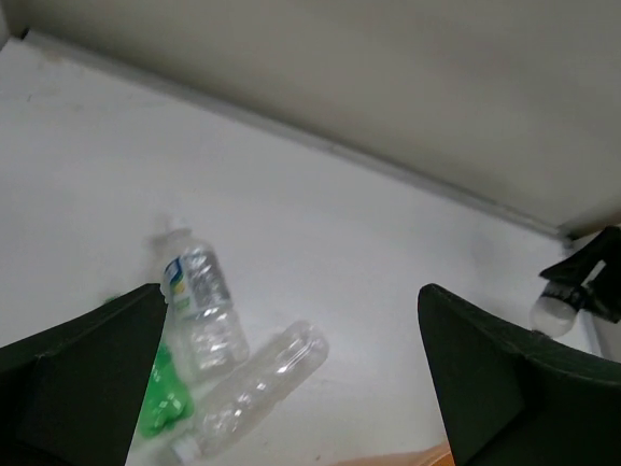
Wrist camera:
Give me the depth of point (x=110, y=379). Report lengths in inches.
around 4.2 inches
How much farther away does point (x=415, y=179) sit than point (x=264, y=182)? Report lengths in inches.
around 6.2 inches
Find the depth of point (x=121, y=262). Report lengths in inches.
around 20.7 inches
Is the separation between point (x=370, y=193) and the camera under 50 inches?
yes
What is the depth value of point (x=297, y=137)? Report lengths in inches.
around 29.5 inches
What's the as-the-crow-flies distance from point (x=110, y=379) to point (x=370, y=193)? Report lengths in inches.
around 26.9 inches
